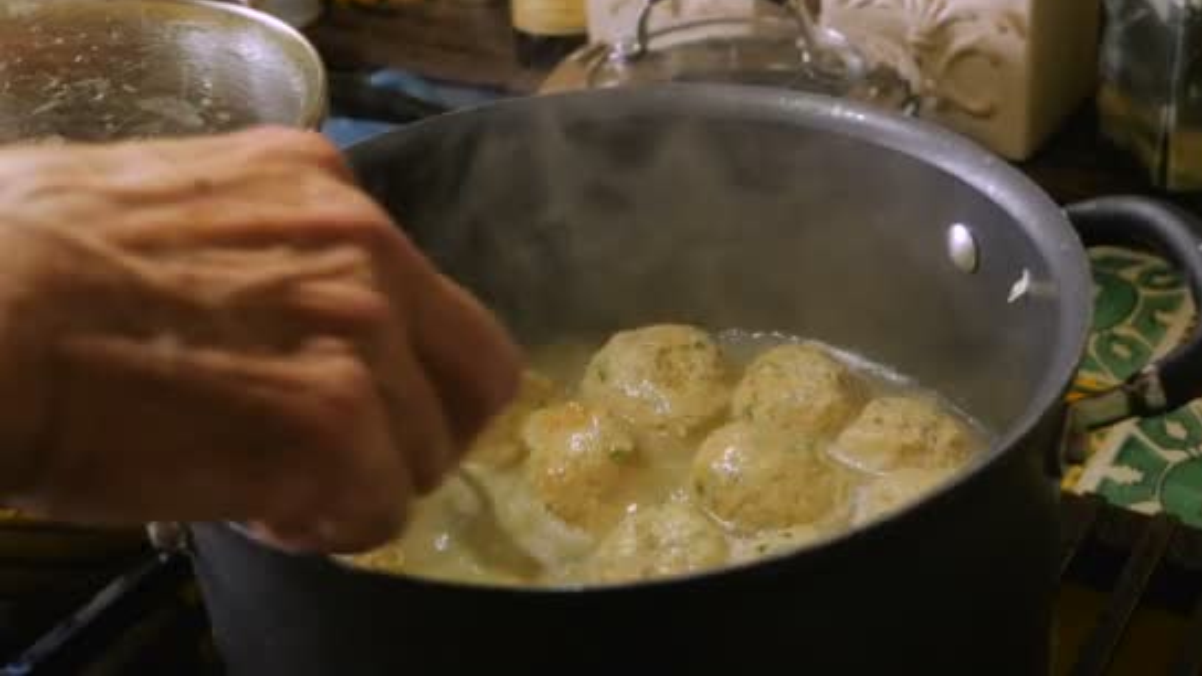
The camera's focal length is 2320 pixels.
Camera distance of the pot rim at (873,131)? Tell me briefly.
The depth is 74.1cm.
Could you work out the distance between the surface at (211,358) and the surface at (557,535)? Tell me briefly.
About 25.5cm apart.
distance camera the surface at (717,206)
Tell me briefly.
Around 82.0cm.
